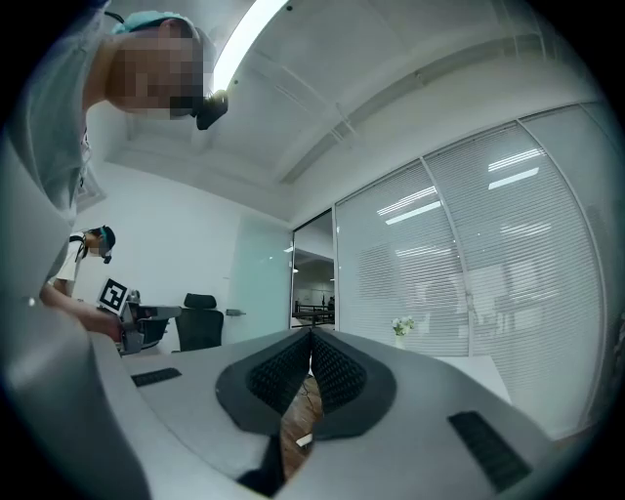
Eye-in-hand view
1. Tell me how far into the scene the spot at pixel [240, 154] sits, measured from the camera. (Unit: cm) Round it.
218
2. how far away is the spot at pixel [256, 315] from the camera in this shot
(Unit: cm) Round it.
171
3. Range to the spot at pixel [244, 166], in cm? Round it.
226
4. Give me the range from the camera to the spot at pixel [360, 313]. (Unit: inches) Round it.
49
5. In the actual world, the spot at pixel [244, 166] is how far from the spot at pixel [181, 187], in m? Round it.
1.17
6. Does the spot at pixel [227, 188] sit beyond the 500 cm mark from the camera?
no
